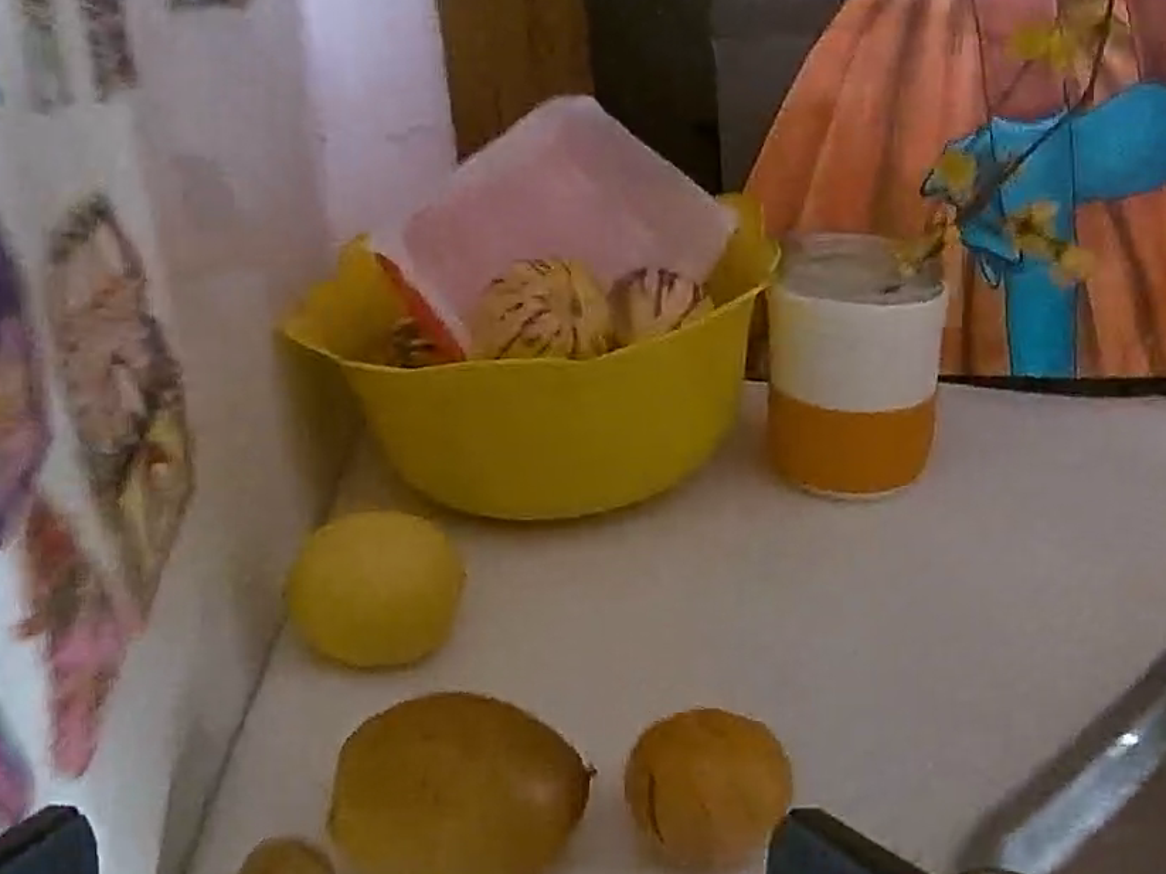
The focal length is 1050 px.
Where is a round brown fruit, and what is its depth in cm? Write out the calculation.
Pixel: (707, 789)
Edge pixels: (709, 708), (709, 873)
Size in pixels = 873 − 708 = 165 px
Real size ≈ 4.4 cm
Depth = focal length × real size / size in pixels = 1050 × 4.4 / 165 = 28.0 cm
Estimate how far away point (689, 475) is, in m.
0.474
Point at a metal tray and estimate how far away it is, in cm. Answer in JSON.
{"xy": [1118, 785], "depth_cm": 26.2}
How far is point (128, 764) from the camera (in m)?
0.238
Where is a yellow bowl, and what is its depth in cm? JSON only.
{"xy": [550, 417], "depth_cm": 38.3}
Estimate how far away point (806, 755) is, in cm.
30.7
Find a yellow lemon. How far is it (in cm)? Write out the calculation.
Pixel: (377, 589)
Edge pixels: (285, 590), (462, 590)
Size in pixels = 462 − 285 = 177 px
Real size ≈ 6.1 cm
Depth = focal length × real size / size in pixels = 1050 × 6.1 / 177 = 36.2 cm
